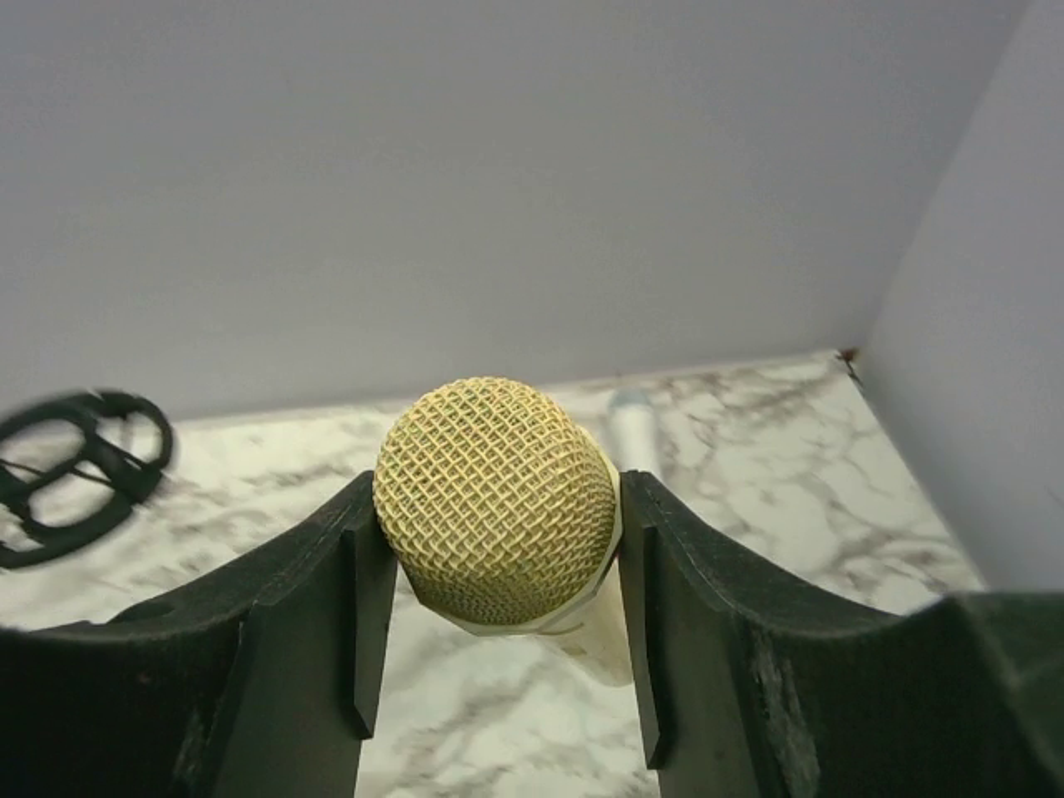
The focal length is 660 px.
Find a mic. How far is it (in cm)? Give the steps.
Pixel: (492, 479)
Opposite edges: (490, 378), (505, 634)
Size in the image = √((505 - 490)² + (634 - 378)²) = 256 px
True size ≈ 4.9 cm
Distance = focal length × true size / size in the image = 660 × 4.9 / 256 = 12.6 cm
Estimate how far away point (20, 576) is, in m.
0.546
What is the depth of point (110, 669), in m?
0.048
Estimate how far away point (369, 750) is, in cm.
45.3
